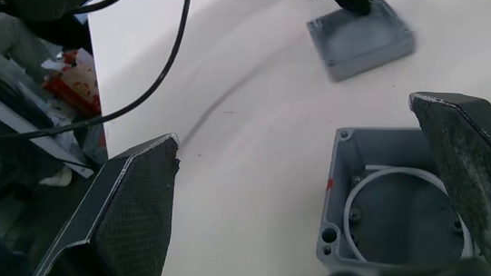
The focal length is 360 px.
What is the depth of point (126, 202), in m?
0.07
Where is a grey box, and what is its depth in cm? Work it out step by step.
Pixel: (354, 44)
Opposite edges: (319, 54), (402, 21)
Size in pixels = √((402 − 319)² + (54 − 21)²) = 89 px
Actual size ≈ 7.3 cm
Distance from the camera = focal length × actual size / size in pixels = 360 × 7.3 / 89 = 29.5 cm
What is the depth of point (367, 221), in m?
0.20
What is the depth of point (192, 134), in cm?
29.6
